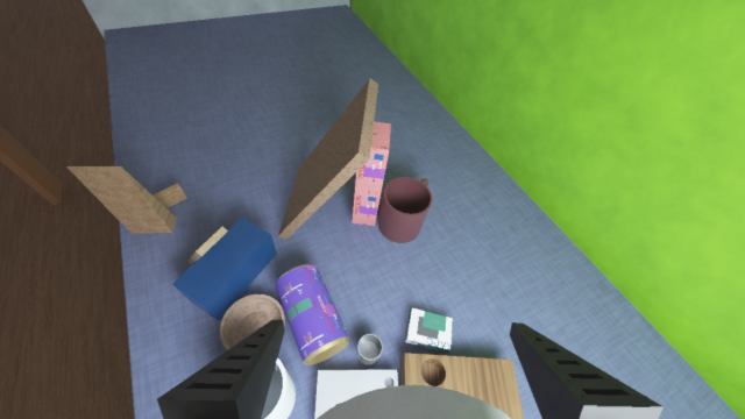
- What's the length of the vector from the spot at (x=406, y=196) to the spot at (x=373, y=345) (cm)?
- Around 25.9 cm.
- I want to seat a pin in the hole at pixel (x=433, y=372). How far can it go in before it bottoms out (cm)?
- Around 2.5 cm.
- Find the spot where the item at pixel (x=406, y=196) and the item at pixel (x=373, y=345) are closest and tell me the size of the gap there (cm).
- Around 17.4 cm.
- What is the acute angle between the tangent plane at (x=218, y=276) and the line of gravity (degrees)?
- Around 90 degrees.
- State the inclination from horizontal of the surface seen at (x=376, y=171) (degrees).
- Around 90 degrees.
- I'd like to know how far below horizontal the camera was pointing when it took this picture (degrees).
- Around 54 degrees.
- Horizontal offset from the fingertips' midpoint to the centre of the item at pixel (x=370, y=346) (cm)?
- Around 6.7 cm.
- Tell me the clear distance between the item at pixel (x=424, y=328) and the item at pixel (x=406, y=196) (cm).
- Around 12.3 cm.
